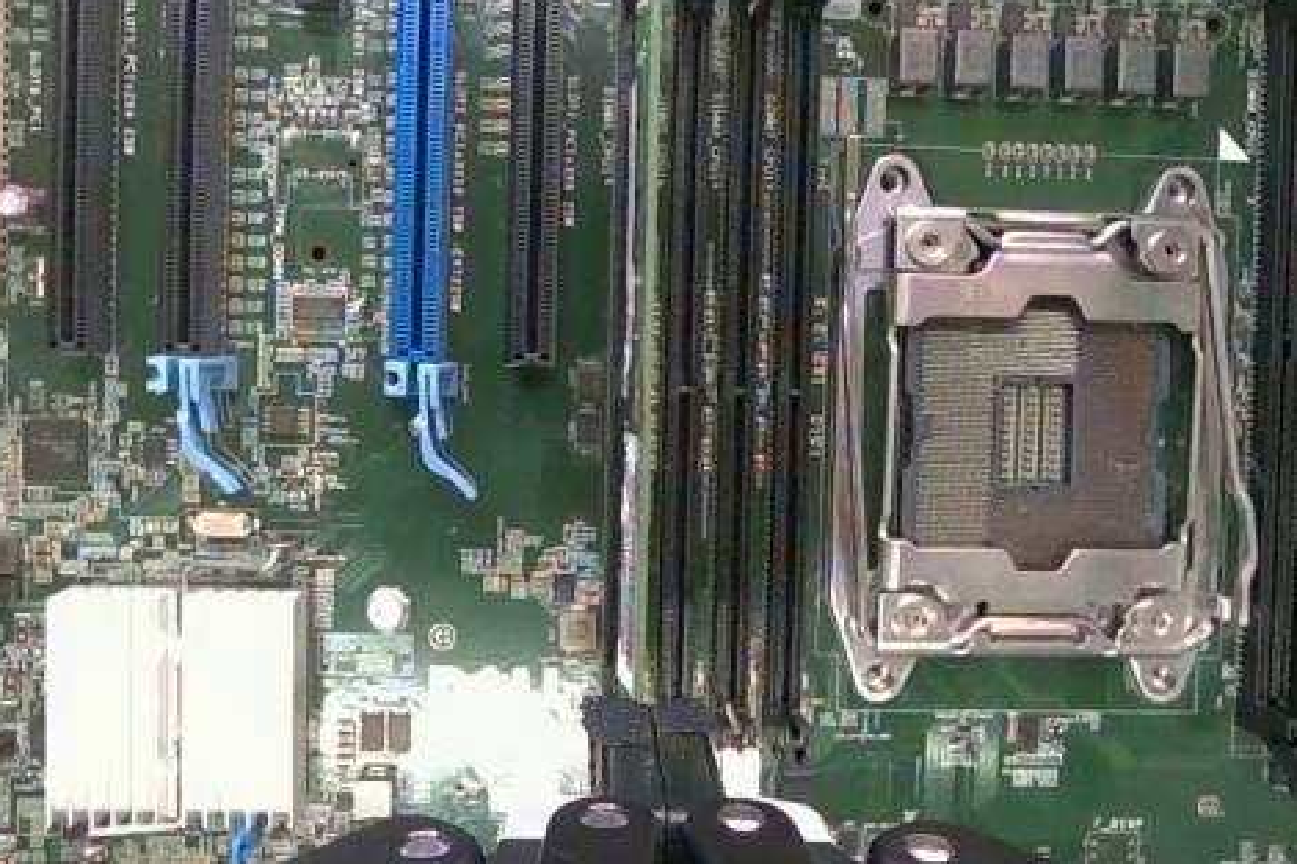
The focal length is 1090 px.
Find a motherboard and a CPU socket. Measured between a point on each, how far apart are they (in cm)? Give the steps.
Motherboard: pixel (793, 230), depth ≈ 20.2 cm
CPU socket: pixel (1038, 478), depth ≈ 20.5 cm
Difference across the image ≈ 6.6 cm
Depth difference = 20.5 - 20.2 = 0.3 cm
Straight-line distance = sqrt(difference across the image^2 + depth difference^2) = sqrt(6.6^2 + 0.3^2) = 6.6 cm
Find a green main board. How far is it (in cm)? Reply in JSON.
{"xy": [1038, 754], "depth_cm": 20.9}
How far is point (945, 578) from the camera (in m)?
0.202
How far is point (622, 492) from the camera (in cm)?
20.3
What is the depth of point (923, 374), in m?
0.203
